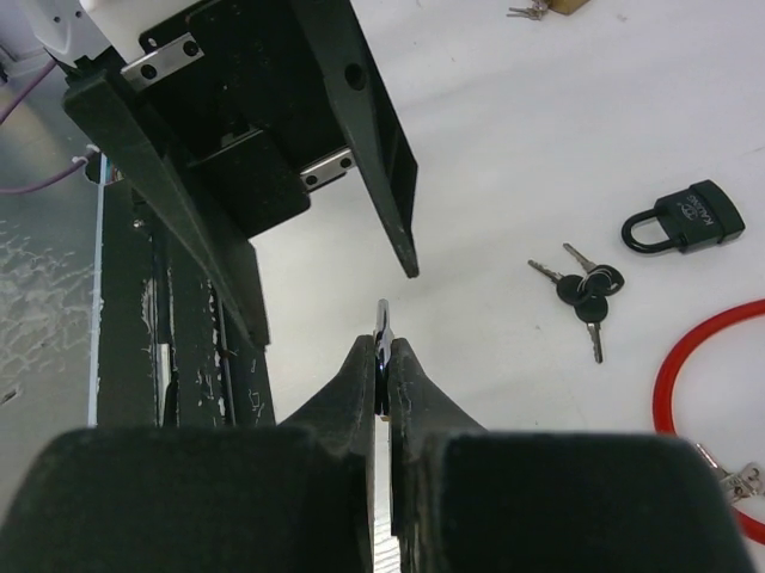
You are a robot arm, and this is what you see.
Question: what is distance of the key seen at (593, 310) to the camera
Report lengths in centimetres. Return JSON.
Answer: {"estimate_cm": 38.9}

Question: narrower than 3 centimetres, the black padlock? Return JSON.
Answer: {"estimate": false}

